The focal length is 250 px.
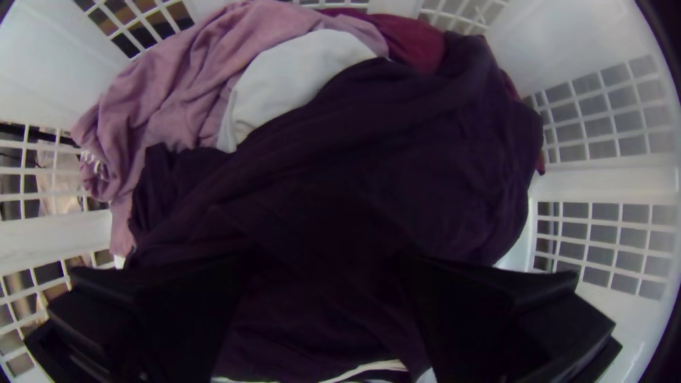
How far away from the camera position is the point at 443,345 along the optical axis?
0.065 m

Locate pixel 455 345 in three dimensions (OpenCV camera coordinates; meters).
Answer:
(0.042, 0.047, 0.059)

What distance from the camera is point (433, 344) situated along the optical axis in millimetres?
72

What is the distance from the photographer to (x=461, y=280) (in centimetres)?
5.9

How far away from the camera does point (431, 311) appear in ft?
0.243

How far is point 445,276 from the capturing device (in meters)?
0.066

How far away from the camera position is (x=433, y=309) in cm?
7.4

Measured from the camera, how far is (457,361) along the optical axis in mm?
56

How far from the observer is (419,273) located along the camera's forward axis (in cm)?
8.2

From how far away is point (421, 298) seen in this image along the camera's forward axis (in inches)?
3.20
